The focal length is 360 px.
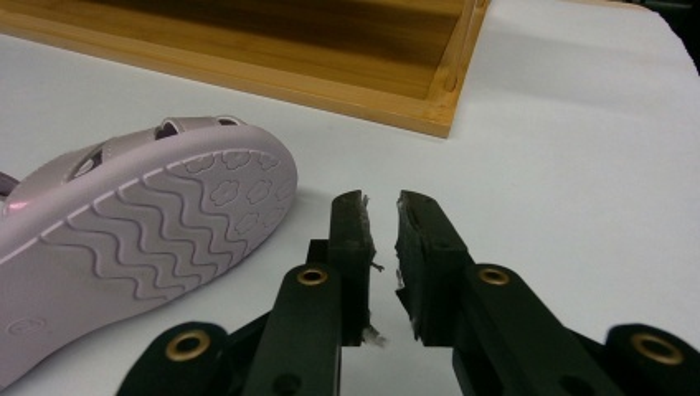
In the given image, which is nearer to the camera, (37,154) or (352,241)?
(352,241)

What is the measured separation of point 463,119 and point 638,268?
0.119 m

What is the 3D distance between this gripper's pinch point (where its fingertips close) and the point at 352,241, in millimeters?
35

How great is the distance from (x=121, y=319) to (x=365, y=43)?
9.36 inches

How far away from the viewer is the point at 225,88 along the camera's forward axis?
9.75 inches

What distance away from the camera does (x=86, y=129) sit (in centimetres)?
21.9

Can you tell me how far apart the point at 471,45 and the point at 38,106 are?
30.4cm

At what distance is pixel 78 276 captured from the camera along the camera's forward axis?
4.29 inches

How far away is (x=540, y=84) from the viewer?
0.821 ft

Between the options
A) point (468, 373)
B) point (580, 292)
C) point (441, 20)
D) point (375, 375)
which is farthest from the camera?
point (441, 20)

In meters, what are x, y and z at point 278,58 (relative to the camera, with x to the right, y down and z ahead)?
(-0.052, -0.102, 0.263)

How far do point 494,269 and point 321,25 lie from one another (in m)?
0.277

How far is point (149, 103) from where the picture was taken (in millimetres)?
236

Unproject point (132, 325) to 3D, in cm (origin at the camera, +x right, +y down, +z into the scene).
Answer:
(-8.6, 5.1, 14.2)

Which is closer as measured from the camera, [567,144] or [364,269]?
[364,269]

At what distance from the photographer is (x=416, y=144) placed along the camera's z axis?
8.29 inches

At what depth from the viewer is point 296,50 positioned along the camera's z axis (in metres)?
0.270

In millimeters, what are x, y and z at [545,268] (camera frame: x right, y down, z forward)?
(87, 31, 158)

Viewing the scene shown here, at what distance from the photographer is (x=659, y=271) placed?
157mm

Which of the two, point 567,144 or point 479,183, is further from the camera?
point 567,144

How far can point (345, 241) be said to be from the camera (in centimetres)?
7.9

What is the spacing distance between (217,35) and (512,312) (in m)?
0.300

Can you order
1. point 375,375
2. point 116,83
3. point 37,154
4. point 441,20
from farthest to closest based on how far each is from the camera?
point 441,20 → point 116,83 → point 37,154 → point 375,375

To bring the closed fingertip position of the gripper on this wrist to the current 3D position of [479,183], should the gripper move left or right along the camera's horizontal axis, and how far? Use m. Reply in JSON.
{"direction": "right", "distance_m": 0.060}

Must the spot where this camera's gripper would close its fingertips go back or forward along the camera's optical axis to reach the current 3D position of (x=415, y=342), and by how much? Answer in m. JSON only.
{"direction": "forward", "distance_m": 0.026}

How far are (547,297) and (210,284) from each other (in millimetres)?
142

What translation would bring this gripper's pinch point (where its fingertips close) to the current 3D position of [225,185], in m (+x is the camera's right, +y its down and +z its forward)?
(-0.052, -0.011, 0.012)
